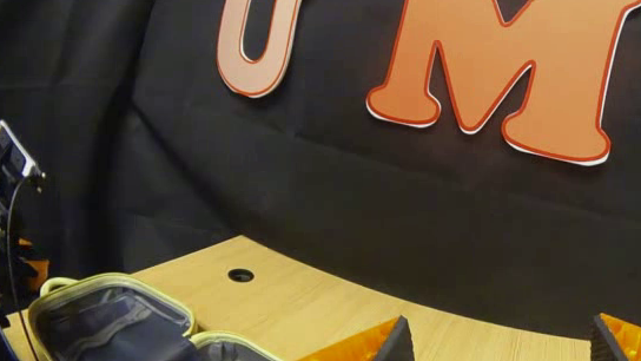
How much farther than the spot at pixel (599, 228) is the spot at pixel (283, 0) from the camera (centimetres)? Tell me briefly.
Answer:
Looks like 21.9 cm.
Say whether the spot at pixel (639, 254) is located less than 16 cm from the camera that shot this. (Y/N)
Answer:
N.
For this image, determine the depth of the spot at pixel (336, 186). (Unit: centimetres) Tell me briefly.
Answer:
About 64.0 cm.
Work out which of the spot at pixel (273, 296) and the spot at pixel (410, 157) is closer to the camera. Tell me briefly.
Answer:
The spot at pixel (410, 157) sits closer.
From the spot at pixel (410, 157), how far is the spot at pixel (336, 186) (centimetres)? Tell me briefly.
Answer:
Roughly 15.4 cm.
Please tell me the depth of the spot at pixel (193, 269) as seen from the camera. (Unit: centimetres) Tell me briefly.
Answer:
Its depth is about 73.0 cm.
